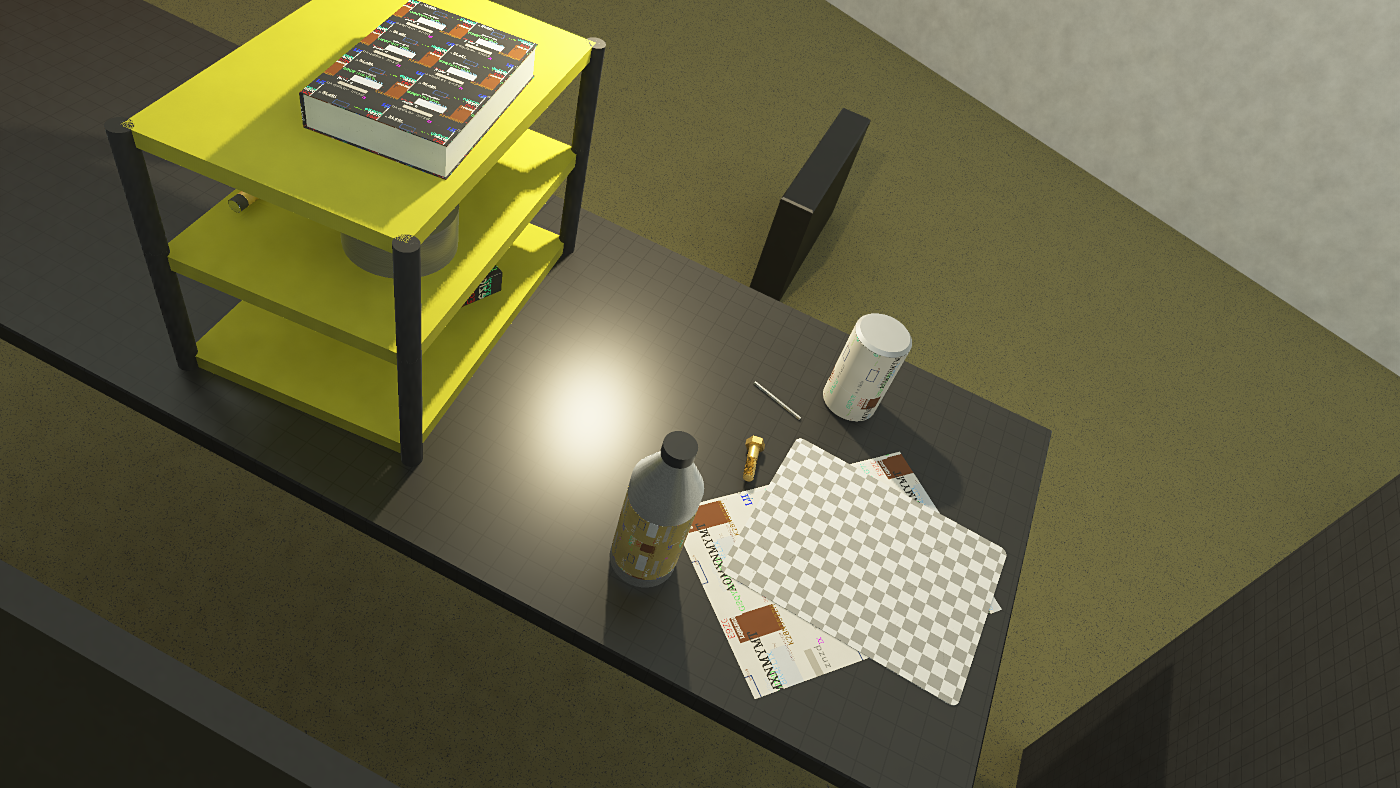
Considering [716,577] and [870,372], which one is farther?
[870,372]

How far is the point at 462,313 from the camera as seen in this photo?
1.044m

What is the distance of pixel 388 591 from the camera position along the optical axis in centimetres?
159.3

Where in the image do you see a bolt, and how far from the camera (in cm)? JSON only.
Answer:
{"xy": [752, 456], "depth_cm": 100.6}

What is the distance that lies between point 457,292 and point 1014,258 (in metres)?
2.098

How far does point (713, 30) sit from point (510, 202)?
2.351 m

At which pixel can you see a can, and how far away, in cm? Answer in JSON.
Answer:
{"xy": [867, 367], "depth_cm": 101.9}

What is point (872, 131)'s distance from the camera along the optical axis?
2898 mm

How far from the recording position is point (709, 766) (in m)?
1.522

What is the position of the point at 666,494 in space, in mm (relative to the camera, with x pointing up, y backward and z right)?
(-86, -788, -29)

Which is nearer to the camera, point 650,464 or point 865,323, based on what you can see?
point 650,464

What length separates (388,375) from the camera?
0.967 m

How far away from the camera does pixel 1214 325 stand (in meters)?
2.631

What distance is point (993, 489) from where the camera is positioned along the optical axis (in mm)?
1072

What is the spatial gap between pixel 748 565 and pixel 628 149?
1851 mm

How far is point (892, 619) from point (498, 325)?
531 millimetres

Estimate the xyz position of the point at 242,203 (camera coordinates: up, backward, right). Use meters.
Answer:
(0.181, -0.877, -0.434)

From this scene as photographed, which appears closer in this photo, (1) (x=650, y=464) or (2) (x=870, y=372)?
(1) (x=650, y=464)

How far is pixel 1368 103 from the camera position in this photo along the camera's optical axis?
2430 millimetres
